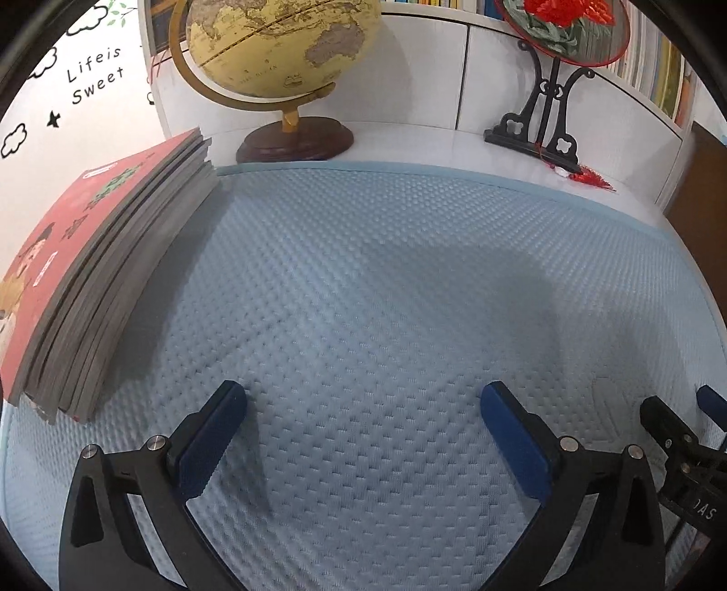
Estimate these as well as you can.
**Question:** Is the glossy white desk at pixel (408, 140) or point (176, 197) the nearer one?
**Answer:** point (176, 197)

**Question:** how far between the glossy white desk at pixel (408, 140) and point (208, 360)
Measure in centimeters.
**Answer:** 30.6 cm

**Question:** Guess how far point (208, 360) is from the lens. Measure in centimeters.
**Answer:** 11.4 cm

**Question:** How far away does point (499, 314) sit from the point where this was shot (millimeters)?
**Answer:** 128 mm

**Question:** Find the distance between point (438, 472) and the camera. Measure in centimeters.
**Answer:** 8.8 cm

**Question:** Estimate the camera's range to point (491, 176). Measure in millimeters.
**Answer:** 221 mm

